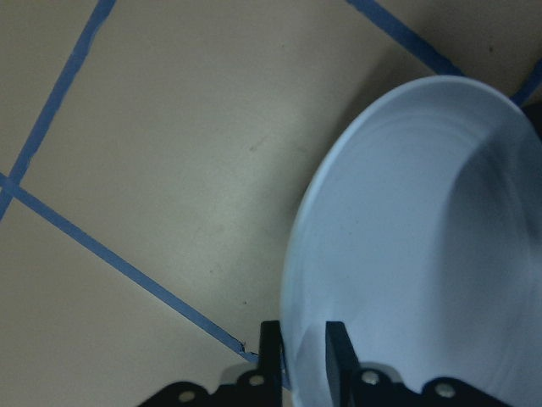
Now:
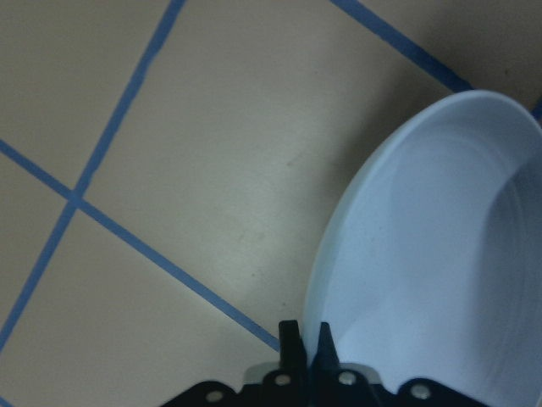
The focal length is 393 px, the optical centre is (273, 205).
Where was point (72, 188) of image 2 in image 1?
[7, 175]
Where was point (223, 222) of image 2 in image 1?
[178, 213]
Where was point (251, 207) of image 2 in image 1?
[210, 196]
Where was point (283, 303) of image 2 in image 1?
[244, 302]
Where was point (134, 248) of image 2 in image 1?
[78, 242]
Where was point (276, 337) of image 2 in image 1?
[237, 338]
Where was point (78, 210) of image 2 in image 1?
[14, 199]
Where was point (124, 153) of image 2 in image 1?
[66, 133]
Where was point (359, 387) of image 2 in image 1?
on the gripper
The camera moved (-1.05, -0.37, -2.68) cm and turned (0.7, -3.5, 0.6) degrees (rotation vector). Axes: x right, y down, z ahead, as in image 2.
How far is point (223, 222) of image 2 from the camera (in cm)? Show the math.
In image 1: (178, 213)
Lens distortion: small
With the camera's turn undone = (178, 213) rotated by (-0.7, 3.5, -0.6) degrees = (203, 219)
Shift in x = 203 - 223 = -20 px
Pixels from centre = 203 - 273 = -70 px
Depth = (focal length * move right - pixels from centre * move ahead) / shift = (393 * (-1.05) - (-70) * (-2.68)) / (-20) = (-412.65 - 187.6) / (-20) = -600.25 / (-20) = 30.0 cm
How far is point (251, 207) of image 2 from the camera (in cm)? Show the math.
In image 1: (210, 196)
Lens distortion: small
With the camera's turn undone = (210, 196) rotated by (-0.7, 3.5, -0.6) degrees = (234, 201)
Shift in x = 234 - 251 = -17 px
Pixels from centre = 234 - 273 = -39 px
Depth = (focal length * move right - pixels from centre * move ahead) / shift = (393 * (-1.05) - (-39) * (-2.68)) / (-17) = (-412.65 - 104.52) / (-17) = -517.17 / (-17) = 30.4 cm
